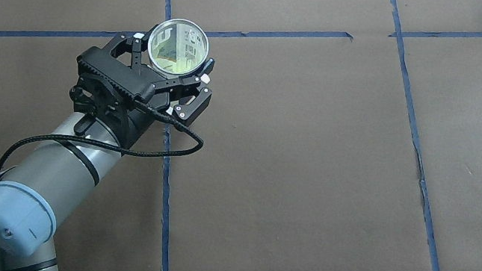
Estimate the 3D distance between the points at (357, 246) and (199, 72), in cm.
36.9
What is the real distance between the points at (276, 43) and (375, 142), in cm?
22.9
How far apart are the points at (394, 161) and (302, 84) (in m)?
0.187
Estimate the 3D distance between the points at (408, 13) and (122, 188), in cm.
57.3
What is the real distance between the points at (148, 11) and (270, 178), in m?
0.351
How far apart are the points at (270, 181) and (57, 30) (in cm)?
43.6
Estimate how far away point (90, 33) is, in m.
0.898
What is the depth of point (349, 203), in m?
0.798
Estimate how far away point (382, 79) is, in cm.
86.8
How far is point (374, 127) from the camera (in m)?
0.842
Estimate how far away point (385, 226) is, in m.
0.788
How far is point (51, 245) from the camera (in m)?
0.614
